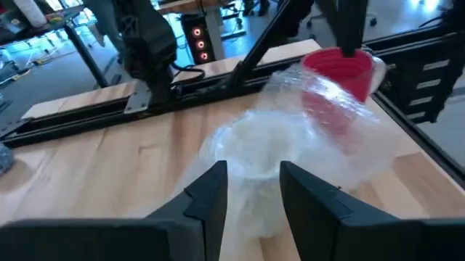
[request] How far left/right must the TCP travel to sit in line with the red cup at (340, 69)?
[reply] right 13.3 cm
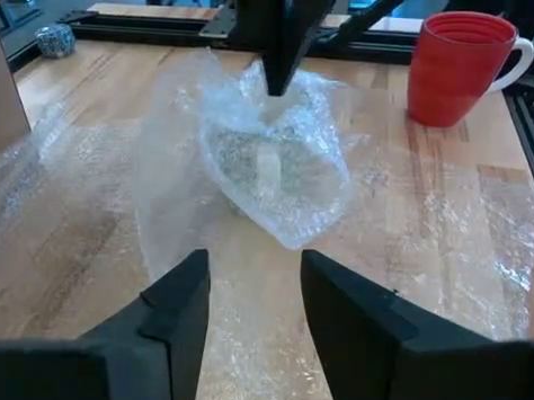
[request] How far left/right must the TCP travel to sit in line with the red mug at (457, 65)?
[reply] right 22.7 cm
